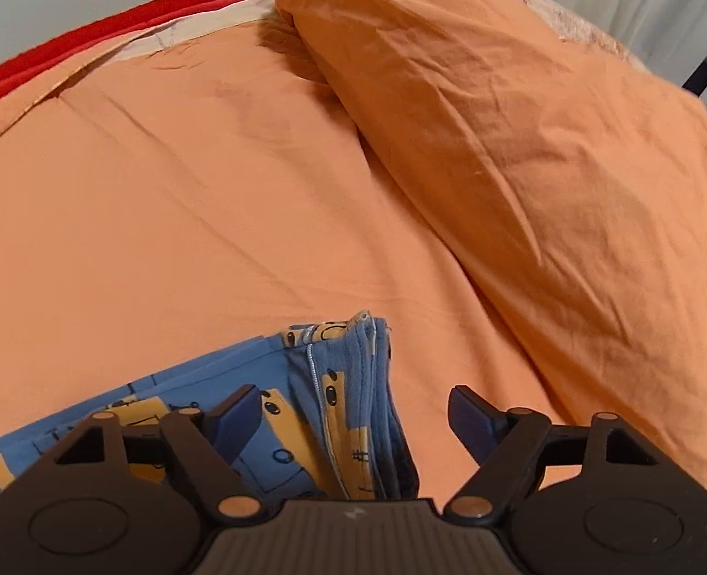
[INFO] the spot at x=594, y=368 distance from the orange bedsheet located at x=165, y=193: 11.9 inches
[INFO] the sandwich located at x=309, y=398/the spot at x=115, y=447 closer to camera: not visible
